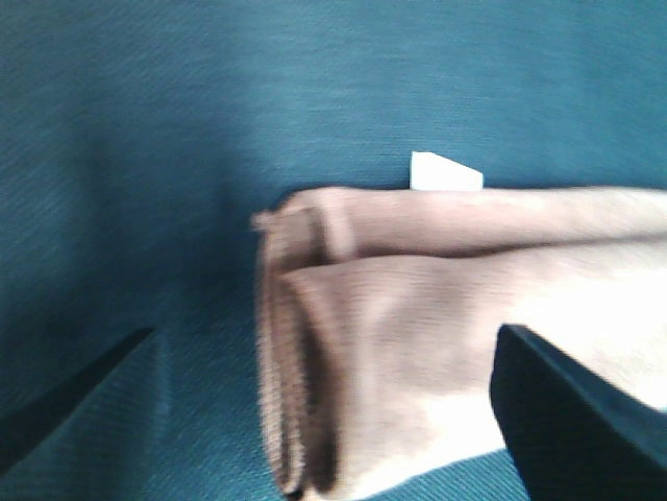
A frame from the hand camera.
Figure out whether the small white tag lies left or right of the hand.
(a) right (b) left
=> (a)
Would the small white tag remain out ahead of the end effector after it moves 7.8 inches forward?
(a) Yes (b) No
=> (b)
